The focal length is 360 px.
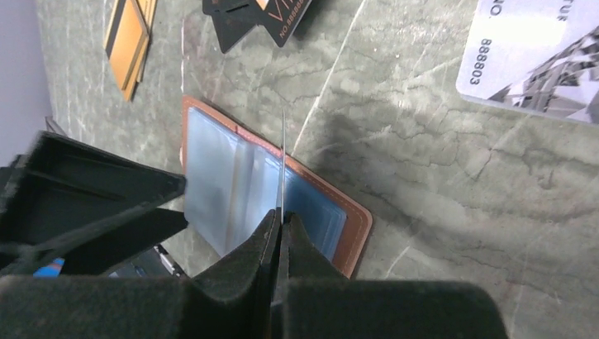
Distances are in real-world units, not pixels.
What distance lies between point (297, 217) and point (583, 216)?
8.9 centimetres

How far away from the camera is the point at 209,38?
0.749 feet

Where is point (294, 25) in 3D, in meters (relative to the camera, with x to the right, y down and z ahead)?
(-0.002, -0.064, 0.161)

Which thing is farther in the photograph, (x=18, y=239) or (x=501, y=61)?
(x=18, y=239)

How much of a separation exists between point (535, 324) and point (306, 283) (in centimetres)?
12.4

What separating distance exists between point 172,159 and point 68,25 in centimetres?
30.1

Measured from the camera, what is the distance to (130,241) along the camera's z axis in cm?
26.1

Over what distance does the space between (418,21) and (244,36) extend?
4.20 inches

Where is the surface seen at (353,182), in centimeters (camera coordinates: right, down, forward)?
(2.5, 0.6, 16.5)

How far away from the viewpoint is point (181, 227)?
0.922ft

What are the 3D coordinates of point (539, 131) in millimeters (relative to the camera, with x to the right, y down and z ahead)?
(73, -11, 109)

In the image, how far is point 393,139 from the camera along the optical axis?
0.15 metres

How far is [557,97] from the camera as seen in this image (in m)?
0.09

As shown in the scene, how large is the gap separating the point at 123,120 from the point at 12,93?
1.365 feet

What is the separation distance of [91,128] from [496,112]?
0.50 meters

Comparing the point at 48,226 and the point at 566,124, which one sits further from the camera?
the point at 48,226

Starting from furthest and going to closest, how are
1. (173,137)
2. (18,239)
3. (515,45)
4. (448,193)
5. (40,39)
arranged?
(40,39) > (173,137) > (18,239) > (448,193) > (515,45)

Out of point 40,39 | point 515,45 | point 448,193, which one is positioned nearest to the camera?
point 515,45

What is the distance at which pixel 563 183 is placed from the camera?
10.6cm

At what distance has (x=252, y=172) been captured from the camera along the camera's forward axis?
0.21 meters

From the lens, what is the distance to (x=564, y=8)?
0.09 m

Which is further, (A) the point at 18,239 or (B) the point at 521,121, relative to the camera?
(A) the point at 18,239

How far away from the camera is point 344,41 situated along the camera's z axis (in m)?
0.15
